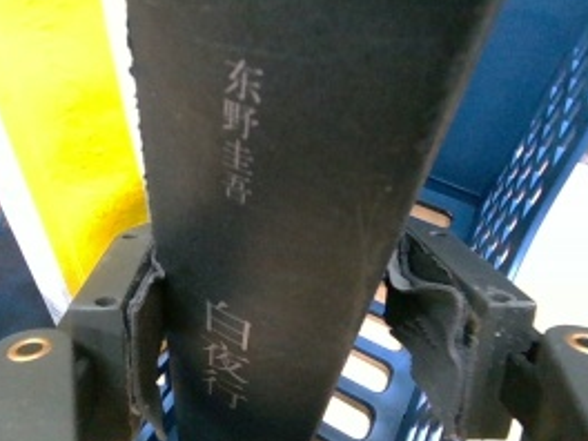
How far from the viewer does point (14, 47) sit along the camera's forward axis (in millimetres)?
103

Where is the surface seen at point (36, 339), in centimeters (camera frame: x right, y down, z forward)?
(-3.6, 1.7, 6.4)

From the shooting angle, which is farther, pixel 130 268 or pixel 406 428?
pixel 406 428

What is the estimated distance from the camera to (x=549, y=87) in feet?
0.811

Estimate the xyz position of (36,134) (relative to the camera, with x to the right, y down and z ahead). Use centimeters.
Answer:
(-6.6, -2.2, 11.7)

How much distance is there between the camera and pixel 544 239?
1.013 ft

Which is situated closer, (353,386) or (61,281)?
(61,281)

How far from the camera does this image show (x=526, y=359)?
75mm

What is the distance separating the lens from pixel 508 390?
76 mm

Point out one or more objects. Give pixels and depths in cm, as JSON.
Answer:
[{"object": "yellow book", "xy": [52, 99], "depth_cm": 11.5}]

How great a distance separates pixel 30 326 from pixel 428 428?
137mm

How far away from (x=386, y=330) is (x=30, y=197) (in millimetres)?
174

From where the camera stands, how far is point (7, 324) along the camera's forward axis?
0.521 ft

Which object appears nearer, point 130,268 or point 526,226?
point 130,268

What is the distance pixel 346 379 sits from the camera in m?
0.218

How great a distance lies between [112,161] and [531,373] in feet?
0.380

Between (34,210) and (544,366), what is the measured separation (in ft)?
0.409

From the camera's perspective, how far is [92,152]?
0.431 ft
